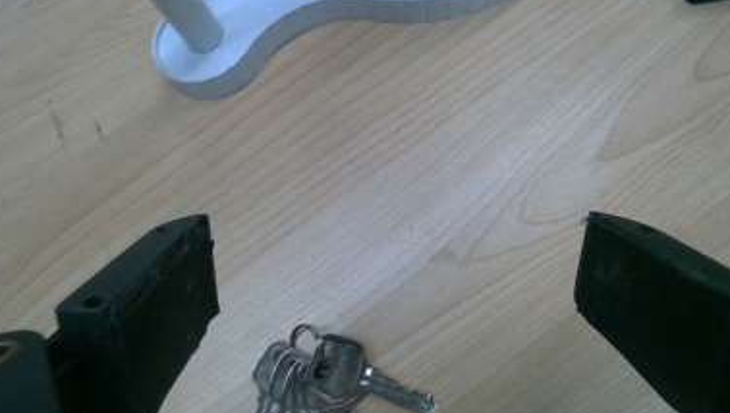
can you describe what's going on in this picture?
a pair of dark gripper jaws is open over a light wood-grain surface, with some metal keys lying between them near the bottom. a pale grey curvy piece with an upright post sits at the top, and a bit of something black pokes in at the top right corner.
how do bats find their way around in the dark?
many bats use echolocation, making high-pitched calls and listening for the echoes.
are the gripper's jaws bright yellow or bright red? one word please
black
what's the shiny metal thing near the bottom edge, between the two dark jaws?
it's a bunch of keys on a ring.
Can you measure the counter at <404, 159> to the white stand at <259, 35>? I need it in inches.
~4 inches.
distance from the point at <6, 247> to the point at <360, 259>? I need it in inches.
~7 inches.
